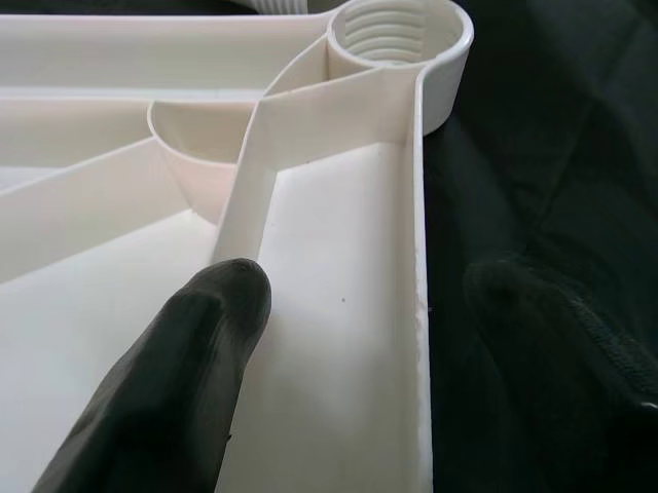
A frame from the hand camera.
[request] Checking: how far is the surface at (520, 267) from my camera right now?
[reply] The depth is 0.085 meters.
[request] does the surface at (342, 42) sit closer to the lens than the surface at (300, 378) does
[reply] No.
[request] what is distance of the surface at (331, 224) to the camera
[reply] I'd estimate 0.156 meters.
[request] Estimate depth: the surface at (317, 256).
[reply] Close to 0.149 meters.
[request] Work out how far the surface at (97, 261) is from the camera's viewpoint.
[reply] I'd say 0.160 meters.
